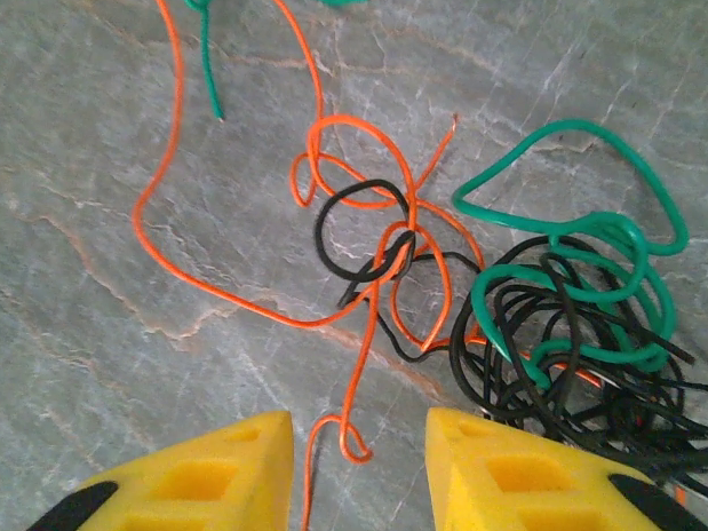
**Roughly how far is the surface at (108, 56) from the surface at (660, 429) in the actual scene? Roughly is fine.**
255 mm

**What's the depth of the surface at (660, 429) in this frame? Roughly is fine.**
123 mm

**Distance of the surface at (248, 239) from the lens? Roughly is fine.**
174 mm

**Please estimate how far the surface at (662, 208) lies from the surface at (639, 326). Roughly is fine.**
39 mm

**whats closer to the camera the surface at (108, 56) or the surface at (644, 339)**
the surface at (644, 339)

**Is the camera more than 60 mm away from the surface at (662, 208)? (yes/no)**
yes

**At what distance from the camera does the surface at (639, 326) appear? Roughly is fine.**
125 mm

